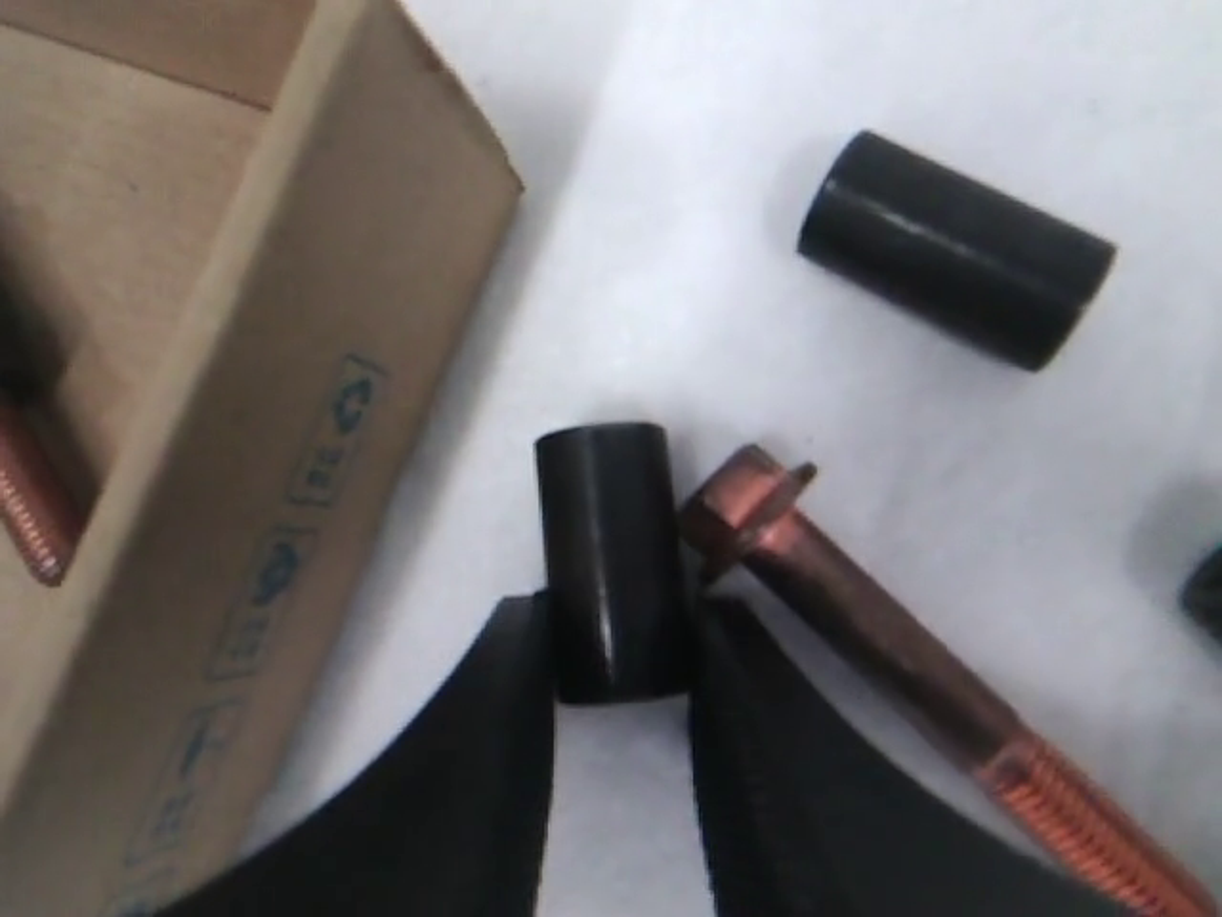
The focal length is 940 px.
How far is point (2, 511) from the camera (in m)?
0.13
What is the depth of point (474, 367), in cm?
12.5
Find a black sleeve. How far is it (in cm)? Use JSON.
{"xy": [611, 554], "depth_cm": 10.8}
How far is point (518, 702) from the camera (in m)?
0.09
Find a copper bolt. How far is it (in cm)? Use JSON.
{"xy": [900, 658], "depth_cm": 10.4}
